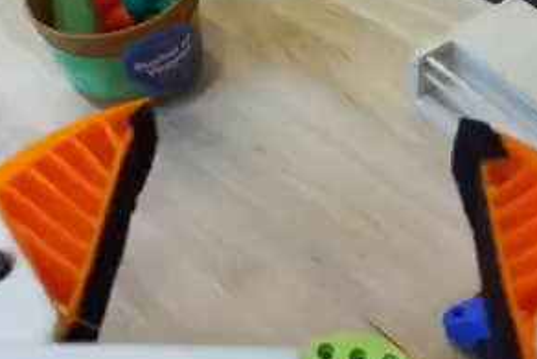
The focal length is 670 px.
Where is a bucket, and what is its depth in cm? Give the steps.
Position in the image: (127, 63)
Edge pixels: (31, 21), (194, 9)
Apparent size = sqrt((194 - 31)**2 + (21 - 9)**2) = 163 px
Real size ~ 13.0 cm
Depth = focal length * real size / apparent size = 670 * 13.0 / 163 = 53.4 cm
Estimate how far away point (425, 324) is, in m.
0.423
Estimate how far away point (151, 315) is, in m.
0.444
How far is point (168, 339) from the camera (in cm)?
43.2
